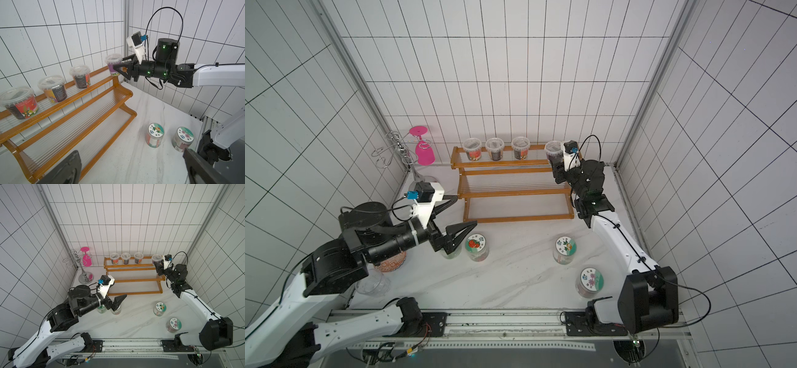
Quick one: fingertip distance to the orange-print jar near (156, 134)? Round it.
From the fingertips, the distance to the orange-print jar near (156, 134) comes to 44 cm.
